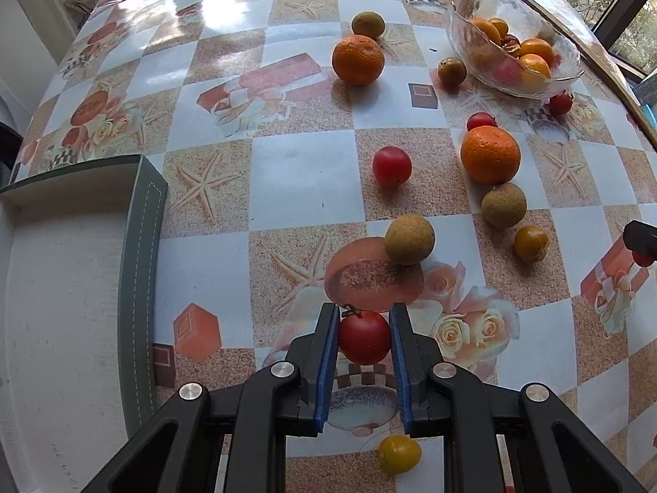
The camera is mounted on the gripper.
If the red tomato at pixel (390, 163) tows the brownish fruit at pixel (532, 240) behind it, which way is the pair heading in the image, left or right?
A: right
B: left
B: left
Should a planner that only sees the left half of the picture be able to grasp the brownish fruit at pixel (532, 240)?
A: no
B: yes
A: no
